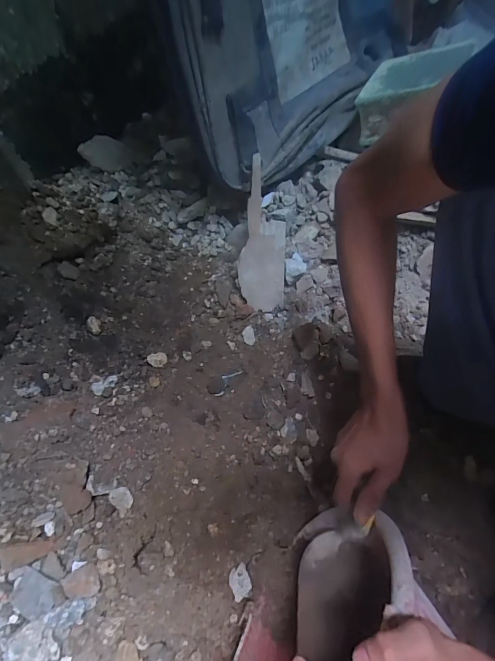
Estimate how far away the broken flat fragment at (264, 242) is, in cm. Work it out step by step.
Opposite edges: (259, 153), (253, 309)
Actual span ≈ 29.1 cm
Span in pixels = √((259 − 253)² + (309 − 153)²) = 156 px
Focal length ≈ 350 px
Depth = focal length × actual span / span in pixels = 350 × 29.1 / 156 = 65.3 cm
